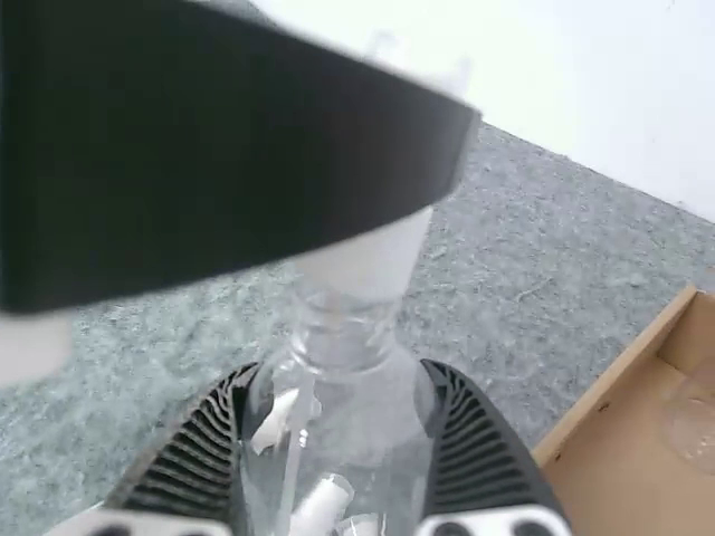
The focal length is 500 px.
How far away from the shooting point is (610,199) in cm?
40.6

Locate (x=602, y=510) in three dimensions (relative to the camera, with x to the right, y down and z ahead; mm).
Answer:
(103, 106, 222)

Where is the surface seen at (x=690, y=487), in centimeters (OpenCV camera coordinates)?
(14.9, 10.1, 23.2)

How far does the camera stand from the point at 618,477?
0.767ft

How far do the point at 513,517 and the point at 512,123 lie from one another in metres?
0.45

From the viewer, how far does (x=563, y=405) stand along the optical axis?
0.26 m

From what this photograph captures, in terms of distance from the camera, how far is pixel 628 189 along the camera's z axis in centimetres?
42.0

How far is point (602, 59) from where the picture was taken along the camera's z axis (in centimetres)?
39.3

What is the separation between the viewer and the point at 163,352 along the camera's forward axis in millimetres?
265

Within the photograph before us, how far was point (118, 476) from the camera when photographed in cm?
21.7

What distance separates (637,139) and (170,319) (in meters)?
0.37

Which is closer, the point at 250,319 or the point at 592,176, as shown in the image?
the point at 250,319

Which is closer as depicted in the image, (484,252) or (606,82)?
(484,252)

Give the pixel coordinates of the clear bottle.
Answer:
(336, 429)

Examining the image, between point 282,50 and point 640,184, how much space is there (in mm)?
420

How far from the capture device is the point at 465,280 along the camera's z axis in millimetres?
323

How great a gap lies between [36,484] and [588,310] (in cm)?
30.1

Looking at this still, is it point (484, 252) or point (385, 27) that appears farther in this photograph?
point (385, 27)
